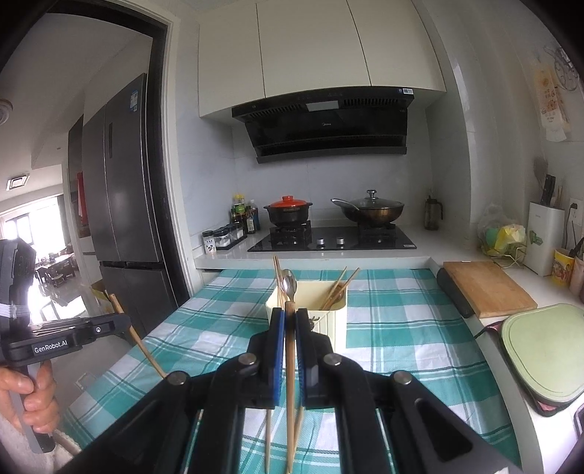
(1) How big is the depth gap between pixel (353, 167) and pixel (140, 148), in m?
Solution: Around 0.410 m, I think.
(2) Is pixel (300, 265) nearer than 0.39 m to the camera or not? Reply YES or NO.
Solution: NO
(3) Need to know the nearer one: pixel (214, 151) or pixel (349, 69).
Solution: Pixel (349, 69) is in front.
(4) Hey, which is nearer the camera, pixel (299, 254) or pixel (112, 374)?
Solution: That would be pixel (112, 374).
